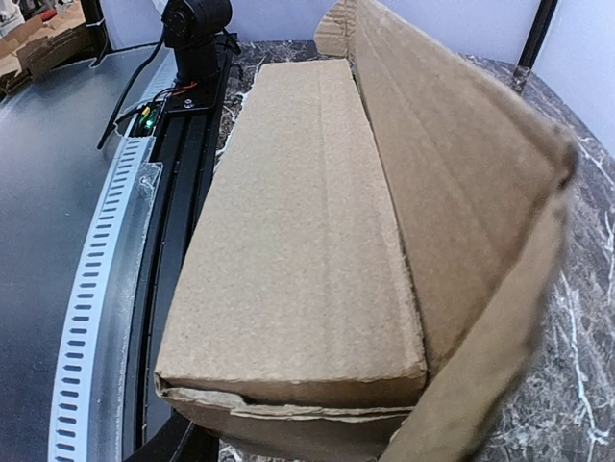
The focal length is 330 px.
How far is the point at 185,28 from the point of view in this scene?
340mm

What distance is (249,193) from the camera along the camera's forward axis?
0.282ft

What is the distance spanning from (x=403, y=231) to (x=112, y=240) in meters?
0.290

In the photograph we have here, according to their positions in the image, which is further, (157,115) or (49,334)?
(157,115)

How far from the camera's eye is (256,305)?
6.2cm

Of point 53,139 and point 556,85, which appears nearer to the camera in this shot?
point 53,139

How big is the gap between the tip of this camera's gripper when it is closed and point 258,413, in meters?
0.045

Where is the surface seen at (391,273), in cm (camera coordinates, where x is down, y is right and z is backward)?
(0.8, 1.9, -6.5)

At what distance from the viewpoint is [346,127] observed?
0.355 ft

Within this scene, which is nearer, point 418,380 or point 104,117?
point 418,380

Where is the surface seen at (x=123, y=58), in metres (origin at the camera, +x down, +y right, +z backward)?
(-0.349, -0.352, -0.536)

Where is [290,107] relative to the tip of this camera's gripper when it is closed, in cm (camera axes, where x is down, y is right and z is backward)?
(-10.1, -0.3, -3.1)

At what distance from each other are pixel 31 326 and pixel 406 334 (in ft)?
1.045

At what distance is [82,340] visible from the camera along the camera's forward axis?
0.729ft

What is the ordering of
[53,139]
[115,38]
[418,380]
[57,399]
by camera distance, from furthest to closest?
[115,38] → [53,139] → [57,399] → [418,380]

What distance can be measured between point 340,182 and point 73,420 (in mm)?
259

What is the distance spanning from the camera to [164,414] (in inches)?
7.76

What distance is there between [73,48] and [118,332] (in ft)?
2.127

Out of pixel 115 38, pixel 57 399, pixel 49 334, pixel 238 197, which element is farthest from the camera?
pixel 115 38

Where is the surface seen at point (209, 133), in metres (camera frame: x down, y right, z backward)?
(-0.120, -0.108, -0.381)

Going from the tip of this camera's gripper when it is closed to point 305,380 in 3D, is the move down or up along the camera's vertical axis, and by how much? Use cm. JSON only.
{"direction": "up", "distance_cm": 2.7}

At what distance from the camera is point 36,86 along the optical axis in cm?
50.1

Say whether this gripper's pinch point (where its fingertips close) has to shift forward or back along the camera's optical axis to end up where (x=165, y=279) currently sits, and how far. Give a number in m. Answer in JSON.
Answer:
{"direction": "forward", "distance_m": 0.169}

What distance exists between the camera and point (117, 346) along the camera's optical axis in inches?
8.79

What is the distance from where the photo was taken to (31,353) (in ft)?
0.682

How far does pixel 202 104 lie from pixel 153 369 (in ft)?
1.086
